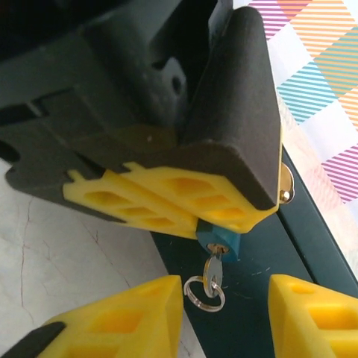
Seen from the wrist camera, the key at pixel (213,269) is offset from the fingertips by 0.005 metres to the left.
The key at pixel (213,269) has a depth from the camera of 0.107 metres.
